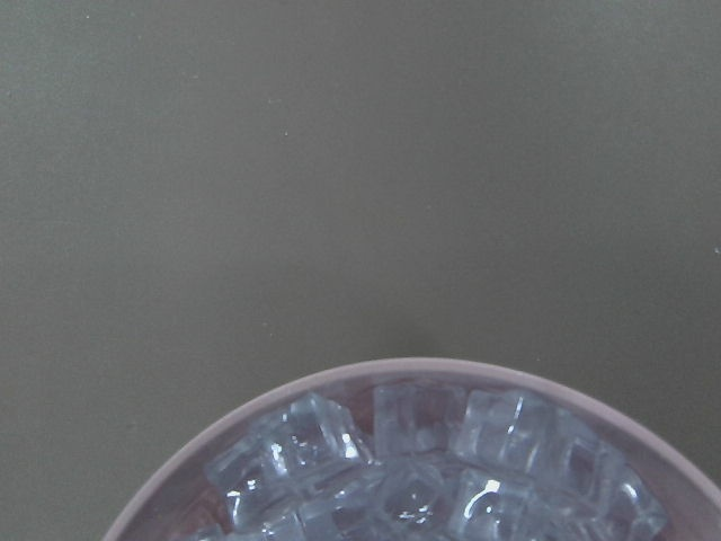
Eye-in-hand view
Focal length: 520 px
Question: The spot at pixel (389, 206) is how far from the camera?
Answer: Approx. 25.1 cm.

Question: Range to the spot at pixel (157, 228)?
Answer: Approx. 25.7 cm.

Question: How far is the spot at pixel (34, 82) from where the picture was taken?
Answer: Approx. 27.8 cm.

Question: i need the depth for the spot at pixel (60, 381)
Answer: Approx. 24.6 cm.

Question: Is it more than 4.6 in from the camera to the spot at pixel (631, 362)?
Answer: Yes.

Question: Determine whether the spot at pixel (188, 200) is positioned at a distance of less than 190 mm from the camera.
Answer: No.

